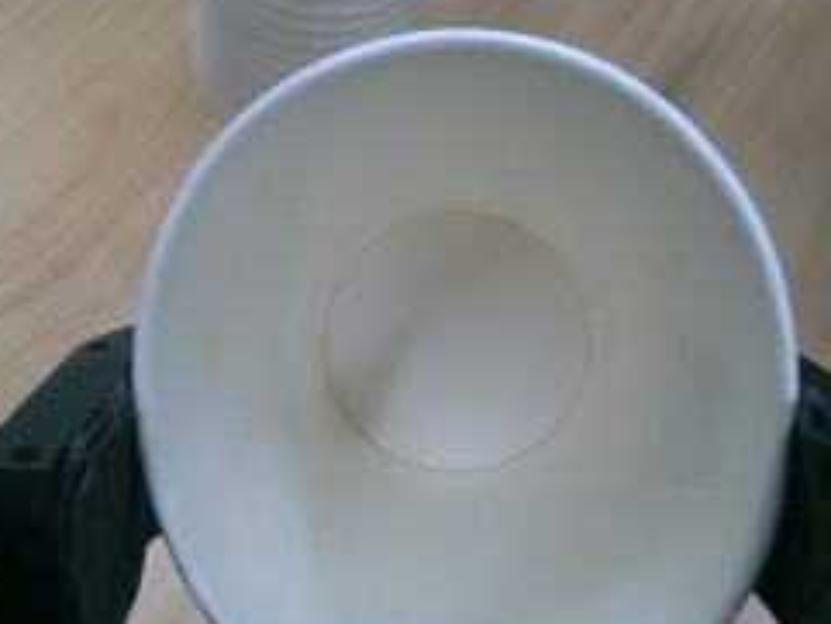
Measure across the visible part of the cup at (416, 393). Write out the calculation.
Actual size ≈ 7.3 cm
Edge pixels: (136, 393), (794, 393)
Size in the image = 794 - 136 = 658 px
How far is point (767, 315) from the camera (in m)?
0.082
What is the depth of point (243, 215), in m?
0.089
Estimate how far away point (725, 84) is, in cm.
27.7
